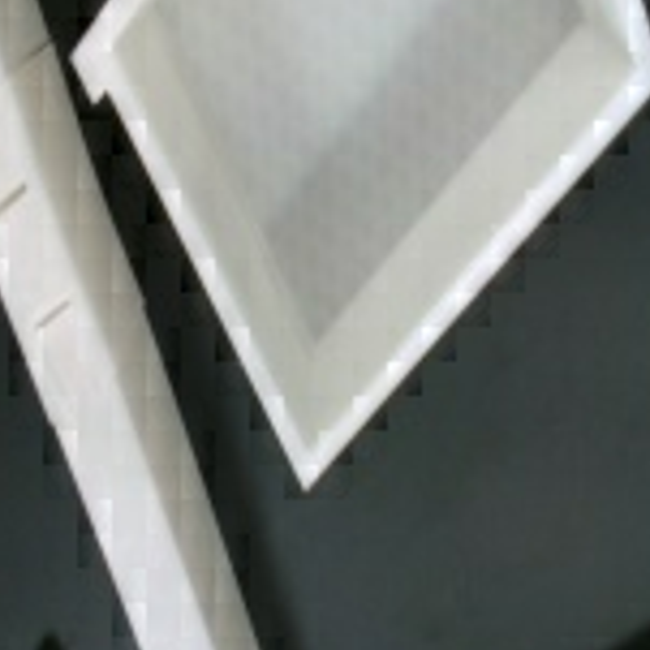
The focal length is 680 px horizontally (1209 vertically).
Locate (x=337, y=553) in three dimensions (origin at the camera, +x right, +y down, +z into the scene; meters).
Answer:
(0.004, 0.045, 0.235)

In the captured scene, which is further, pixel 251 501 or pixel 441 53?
pixel 251 501

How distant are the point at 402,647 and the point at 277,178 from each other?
10.6cm

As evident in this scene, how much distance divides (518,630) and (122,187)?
0.521ft

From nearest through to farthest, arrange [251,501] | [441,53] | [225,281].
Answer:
[225,281]
[441,53]
[251,501]

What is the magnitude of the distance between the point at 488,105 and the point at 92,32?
11.0cm

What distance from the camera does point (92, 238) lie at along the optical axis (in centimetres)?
19.6

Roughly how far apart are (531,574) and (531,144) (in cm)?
9.6

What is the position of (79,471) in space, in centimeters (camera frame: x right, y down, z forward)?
(-7.0, 2.4, 19.5)

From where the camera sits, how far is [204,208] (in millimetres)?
175

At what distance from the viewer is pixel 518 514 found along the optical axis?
0.230m

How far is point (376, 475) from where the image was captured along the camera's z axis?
0.748 feet

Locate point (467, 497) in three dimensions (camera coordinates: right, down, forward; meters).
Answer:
(0.048, 0.033, 0.229)

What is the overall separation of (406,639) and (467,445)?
48 mm

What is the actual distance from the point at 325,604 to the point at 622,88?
0.137 m

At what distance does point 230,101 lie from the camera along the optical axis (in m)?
0.202

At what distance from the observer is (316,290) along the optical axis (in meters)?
0.214

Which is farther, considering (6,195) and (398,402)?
(398,402)

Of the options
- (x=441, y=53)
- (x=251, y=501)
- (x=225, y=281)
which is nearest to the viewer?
(x=225, y=281)

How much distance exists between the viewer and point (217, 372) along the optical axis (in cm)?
22.1

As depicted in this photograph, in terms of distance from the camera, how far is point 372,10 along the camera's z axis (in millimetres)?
196

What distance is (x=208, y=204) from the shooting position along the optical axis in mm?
179

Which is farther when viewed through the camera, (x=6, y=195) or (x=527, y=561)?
(x=527, y=561)
